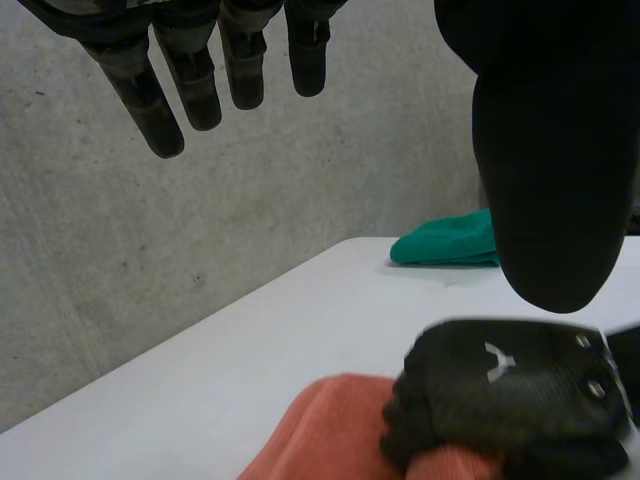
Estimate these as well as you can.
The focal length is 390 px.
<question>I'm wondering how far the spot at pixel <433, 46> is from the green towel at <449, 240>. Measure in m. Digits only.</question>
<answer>0.988</answer>
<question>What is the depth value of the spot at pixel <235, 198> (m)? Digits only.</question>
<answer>0.792</answer>
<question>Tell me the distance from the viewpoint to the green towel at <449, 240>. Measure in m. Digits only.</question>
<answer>0.668</answer>
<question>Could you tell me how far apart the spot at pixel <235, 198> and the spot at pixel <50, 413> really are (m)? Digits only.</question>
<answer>0.461</answer>
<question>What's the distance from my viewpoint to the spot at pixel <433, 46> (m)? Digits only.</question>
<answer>1.360</answer>
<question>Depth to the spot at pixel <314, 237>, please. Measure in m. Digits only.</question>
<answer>0.959</answer>
